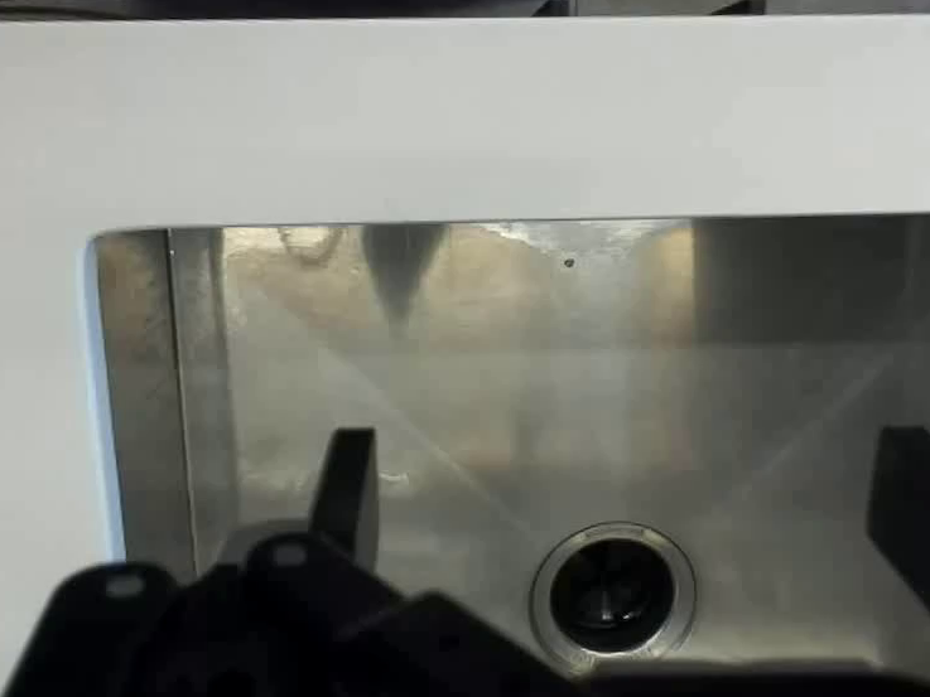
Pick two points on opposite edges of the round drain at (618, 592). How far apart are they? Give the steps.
Real size ≈ 11.5 cm
Edges: (531, 609), (693, 579)
Size in the image = √((693 - 531)² + (609 - 579)²) = 165 px
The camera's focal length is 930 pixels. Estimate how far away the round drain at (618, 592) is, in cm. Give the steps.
Distance from the camera = focal length × real size / size in the image = 930 × 11.5 / 165 = 64.8 cm
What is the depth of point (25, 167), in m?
0.386
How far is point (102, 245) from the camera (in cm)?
40.5
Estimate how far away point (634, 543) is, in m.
0.633
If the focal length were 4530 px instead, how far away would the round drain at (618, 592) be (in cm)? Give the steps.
Distance from the camera = focal length × real size / size in the image = 4530 × 11.5 / 165 = 315.7 cm
